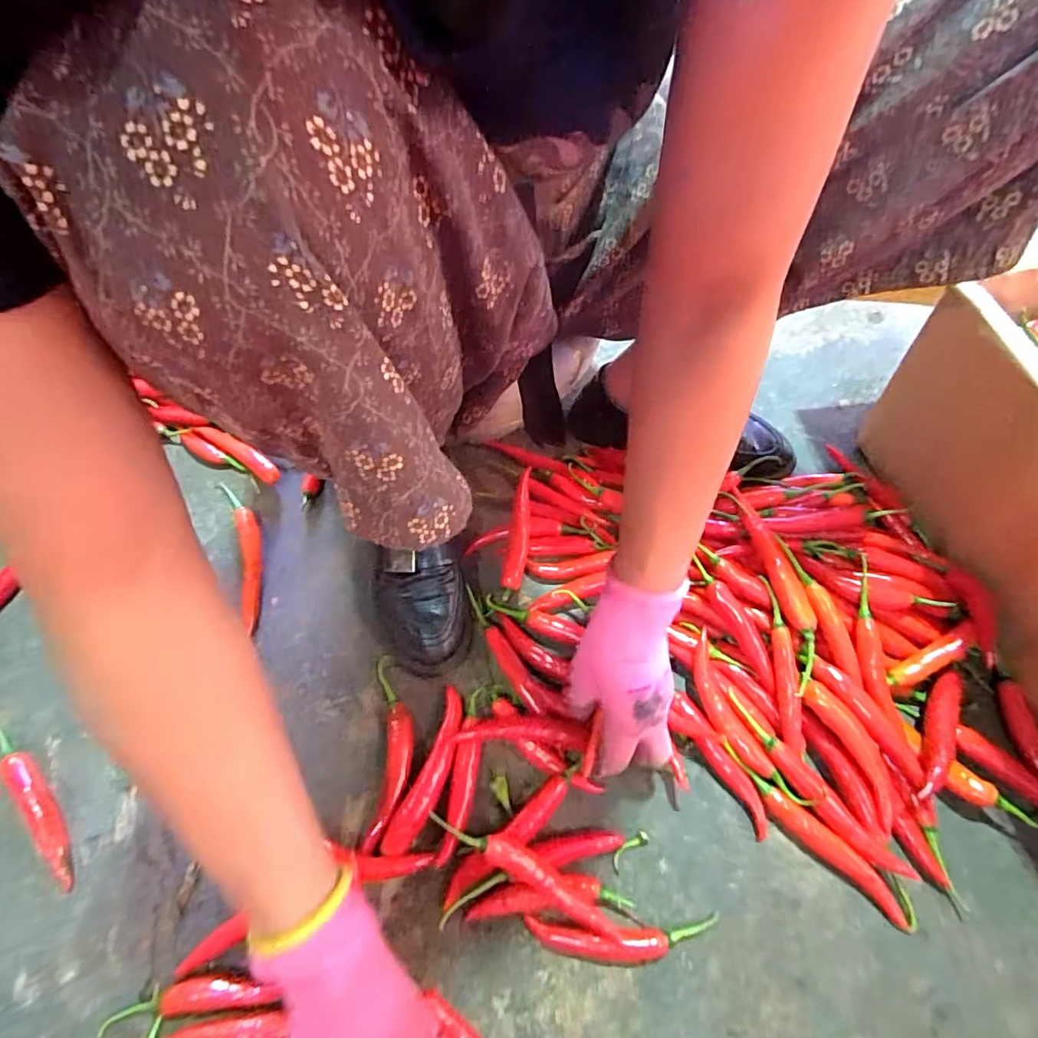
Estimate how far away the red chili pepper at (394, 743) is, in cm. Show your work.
Opposite edges: (388, 656), (371, 853)
True size ≈ 16.8 cm
Size in the image = √((388 − 371)² + (853 − 656)²) = 198 px
Focal length ≈ 550 px
Depth = focal length × true size ÷ size in the image = 550 × 16.8 ÷ 198 = 46.7 cm
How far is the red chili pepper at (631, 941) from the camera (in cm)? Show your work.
Opposite edges: (523, 922), (715, 922)
True size ≈ 13.8 cm
Size in the image = 715 − 523 = 192 px
Depth = focal length × true size ÷ size in the image = 550 × 13.8 ÷ 192 = 39.5 cm
